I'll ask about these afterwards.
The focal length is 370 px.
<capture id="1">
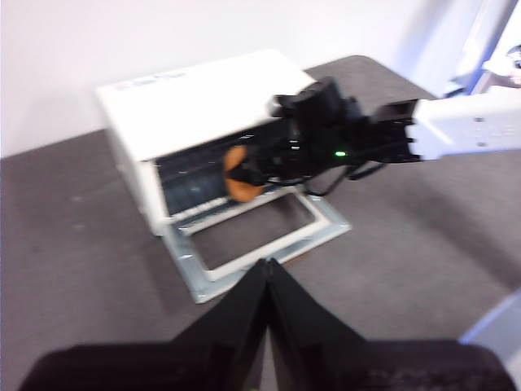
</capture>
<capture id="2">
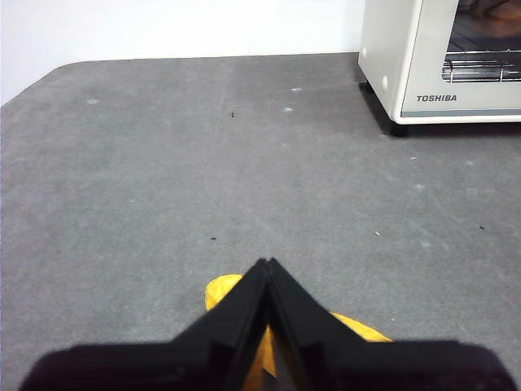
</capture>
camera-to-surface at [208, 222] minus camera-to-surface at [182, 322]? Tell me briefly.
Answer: Around 77 mm deeper.
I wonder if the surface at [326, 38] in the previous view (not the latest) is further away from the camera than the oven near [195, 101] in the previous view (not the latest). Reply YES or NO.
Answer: YES
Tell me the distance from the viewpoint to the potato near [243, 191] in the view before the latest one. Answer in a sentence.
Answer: The camera is 620 mm from the potato near [243, 191] in the view before the latest one.
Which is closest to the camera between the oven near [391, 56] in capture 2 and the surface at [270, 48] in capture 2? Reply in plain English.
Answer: The oven near [391, 56] in capture 2, by the look of it.
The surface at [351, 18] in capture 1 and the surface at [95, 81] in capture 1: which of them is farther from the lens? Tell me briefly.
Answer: the surface at [351, 18] in capture 1
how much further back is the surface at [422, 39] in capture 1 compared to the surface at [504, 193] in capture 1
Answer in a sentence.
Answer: The surface at [422, 39] in capture 1 is 594 mm farther back.
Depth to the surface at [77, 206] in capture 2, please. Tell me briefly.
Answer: Looks like 333 mm.
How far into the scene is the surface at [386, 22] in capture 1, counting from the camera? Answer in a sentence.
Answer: It's 1195 mm away.
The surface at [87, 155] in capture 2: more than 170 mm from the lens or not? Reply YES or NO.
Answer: YES
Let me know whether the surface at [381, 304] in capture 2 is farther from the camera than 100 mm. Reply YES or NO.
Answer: YES
